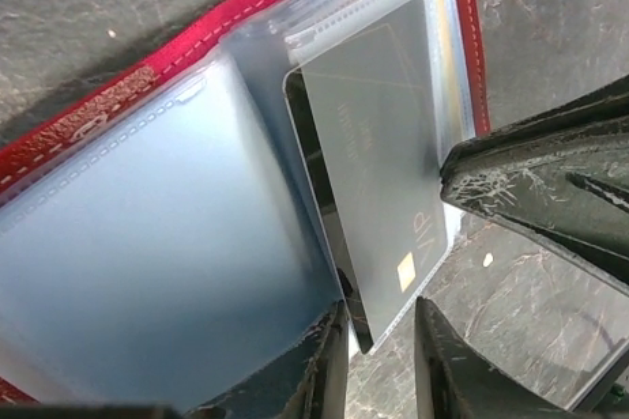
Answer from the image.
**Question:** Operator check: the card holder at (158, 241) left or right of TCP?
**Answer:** Left.

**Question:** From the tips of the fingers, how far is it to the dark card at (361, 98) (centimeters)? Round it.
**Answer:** It measures 6 centimeters.

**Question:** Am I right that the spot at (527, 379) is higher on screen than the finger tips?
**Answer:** No.

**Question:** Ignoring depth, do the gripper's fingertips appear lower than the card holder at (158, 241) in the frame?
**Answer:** Yes.

